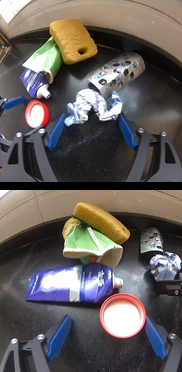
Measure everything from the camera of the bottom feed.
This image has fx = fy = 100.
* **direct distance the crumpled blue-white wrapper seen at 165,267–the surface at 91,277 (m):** 0.098
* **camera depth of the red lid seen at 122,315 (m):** 0.109
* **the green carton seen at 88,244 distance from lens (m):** 0.128
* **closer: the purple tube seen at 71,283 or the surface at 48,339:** surface at 48,339
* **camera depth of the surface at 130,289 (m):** 0.134
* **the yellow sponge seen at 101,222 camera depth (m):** 0.139
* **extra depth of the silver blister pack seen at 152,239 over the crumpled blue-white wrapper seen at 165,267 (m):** 0.052
